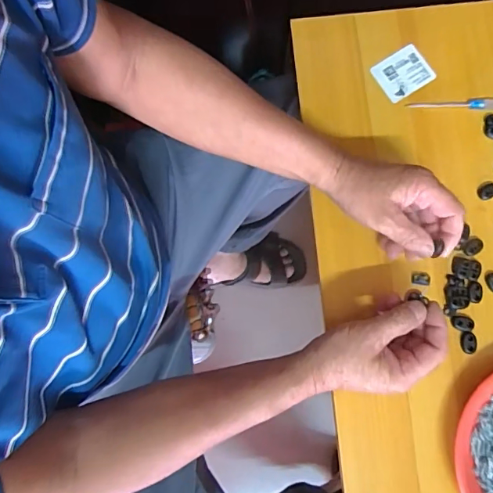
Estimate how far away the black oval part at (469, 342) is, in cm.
45.3
